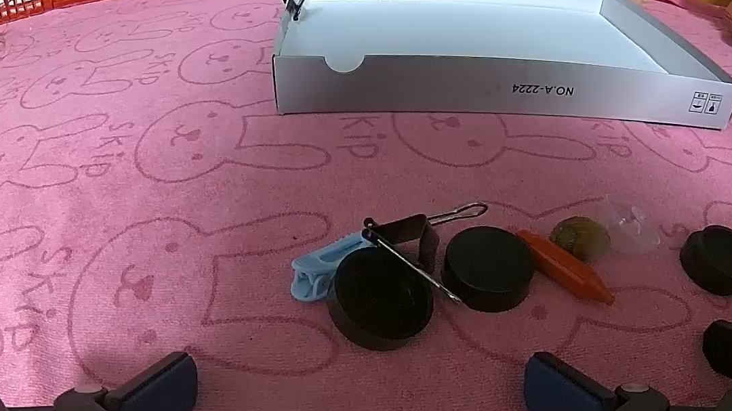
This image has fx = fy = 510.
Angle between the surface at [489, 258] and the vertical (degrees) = 88
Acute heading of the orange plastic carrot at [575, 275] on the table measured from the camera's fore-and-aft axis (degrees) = 43
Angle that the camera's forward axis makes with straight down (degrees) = 50
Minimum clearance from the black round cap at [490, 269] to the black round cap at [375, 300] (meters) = 0.012
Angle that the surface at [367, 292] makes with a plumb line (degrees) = 62
